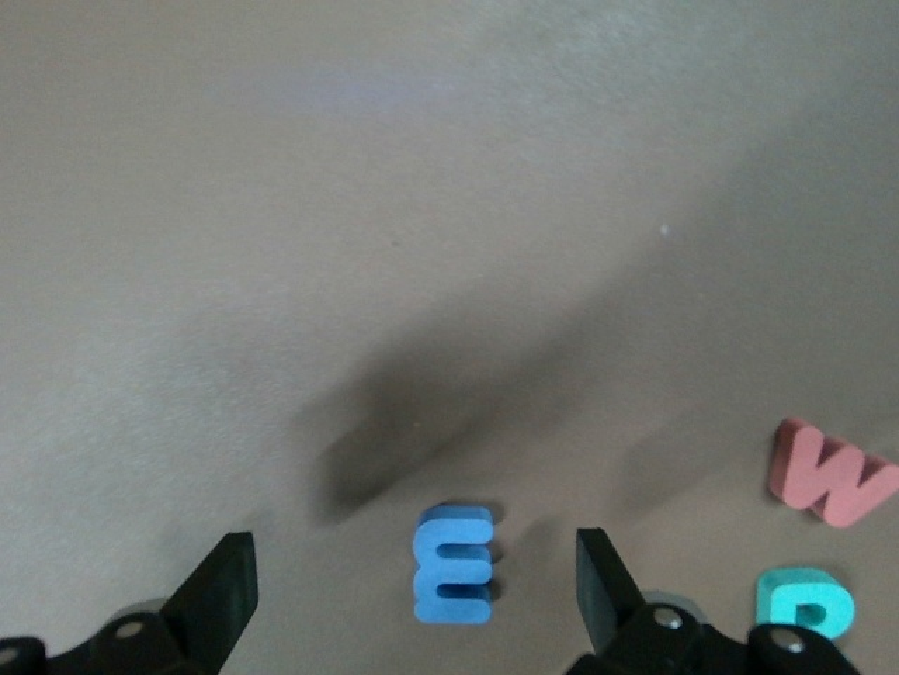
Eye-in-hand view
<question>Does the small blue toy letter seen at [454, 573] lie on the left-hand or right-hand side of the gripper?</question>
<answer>right</answer>
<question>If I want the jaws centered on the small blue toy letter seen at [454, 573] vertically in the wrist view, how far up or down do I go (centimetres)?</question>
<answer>down: 1.2</answer>
